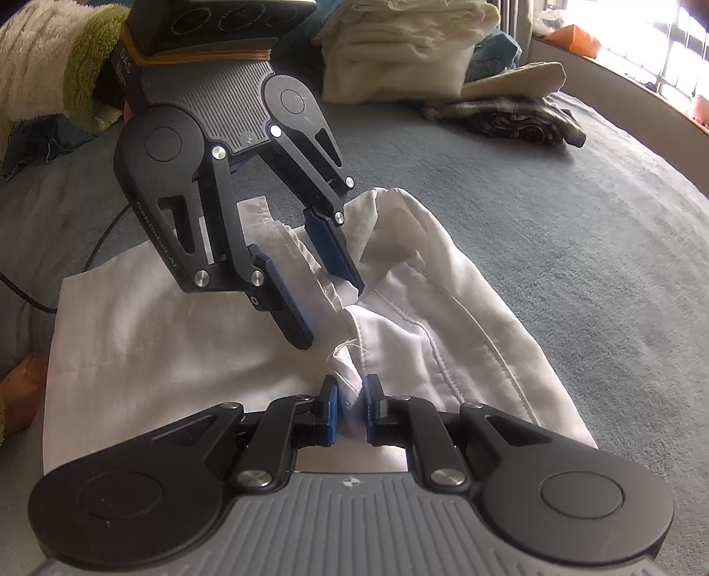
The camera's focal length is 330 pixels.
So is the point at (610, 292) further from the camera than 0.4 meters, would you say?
no
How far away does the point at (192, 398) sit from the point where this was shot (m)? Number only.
0.156
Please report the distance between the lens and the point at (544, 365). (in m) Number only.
0.160
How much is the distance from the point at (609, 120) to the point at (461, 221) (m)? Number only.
1.462
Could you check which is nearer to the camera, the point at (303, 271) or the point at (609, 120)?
point at (303, 271)
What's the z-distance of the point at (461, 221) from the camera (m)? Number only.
0.261
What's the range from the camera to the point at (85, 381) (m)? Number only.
0.155
